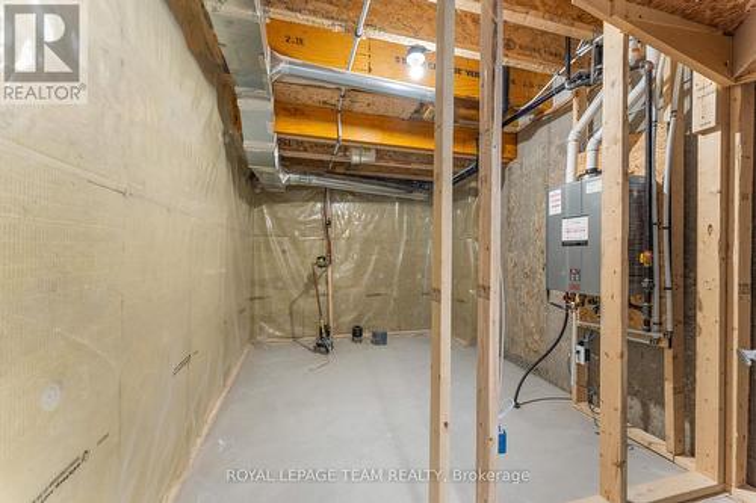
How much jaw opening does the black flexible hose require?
0.03 metres or so.
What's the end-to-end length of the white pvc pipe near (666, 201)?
close to 1.33 metres
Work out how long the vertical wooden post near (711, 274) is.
1.79 metres.
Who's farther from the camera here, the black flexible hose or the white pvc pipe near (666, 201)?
the black flexible hose
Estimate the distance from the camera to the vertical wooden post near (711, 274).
The vertical wooden post near (711, 274) sits about 1.81 metres away.
